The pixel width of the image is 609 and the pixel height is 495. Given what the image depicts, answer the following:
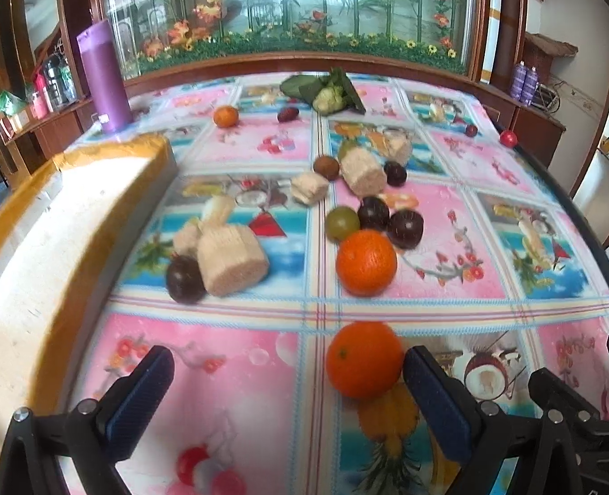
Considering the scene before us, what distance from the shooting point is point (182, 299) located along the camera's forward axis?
14.1 centimetres

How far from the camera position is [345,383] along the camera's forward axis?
0.101 metres

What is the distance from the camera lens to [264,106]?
386 millimetres

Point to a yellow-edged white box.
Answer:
(36, 246)

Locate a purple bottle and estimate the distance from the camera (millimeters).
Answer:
[103,81], 310 millimeters

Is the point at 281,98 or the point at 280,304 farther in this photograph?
the point at 281,98

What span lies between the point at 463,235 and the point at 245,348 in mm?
180

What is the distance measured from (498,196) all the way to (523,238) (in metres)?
0.062

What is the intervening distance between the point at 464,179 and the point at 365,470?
276mm

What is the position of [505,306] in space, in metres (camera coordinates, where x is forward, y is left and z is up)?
(0.149, -0.139, -0.037)

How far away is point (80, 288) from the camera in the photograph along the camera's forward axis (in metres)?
0.119

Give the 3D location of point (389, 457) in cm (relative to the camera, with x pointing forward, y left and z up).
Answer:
(9.4, -4.0, -9.3)

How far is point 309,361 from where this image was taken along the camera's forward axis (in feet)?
0.423

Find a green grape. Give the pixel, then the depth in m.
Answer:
(342, 224), 0.172 m

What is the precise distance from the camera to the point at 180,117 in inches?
14.79

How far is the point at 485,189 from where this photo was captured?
0.807 feet

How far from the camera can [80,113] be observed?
3.056 ft

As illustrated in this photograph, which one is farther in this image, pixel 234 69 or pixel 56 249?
pixel 234 69

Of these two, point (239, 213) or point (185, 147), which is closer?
point (239, 213)

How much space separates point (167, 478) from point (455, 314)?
181 mm
